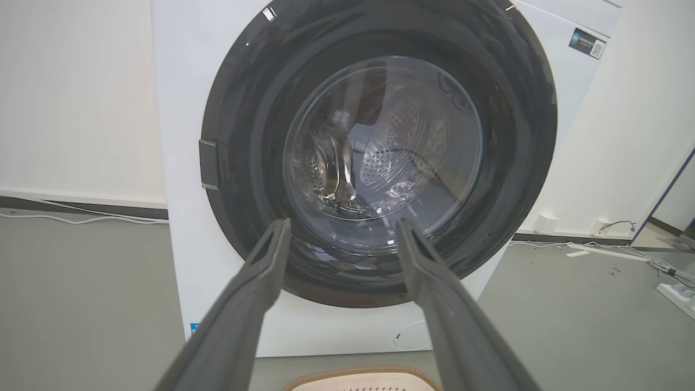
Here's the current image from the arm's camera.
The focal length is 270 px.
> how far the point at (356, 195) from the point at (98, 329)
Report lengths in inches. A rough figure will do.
Looks like 27 inches.
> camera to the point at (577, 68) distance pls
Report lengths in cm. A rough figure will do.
Looks like 39 centimeters.
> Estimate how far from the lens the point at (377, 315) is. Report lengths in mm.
533 millimeters, roughly.
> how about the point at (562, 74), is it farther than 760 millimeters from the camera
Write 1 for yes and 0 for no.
0
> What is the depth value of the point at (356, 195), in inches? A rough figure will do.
Looks like 17 inches.
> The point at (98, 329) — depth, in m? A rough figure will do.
About 0.58 meters from the camera.
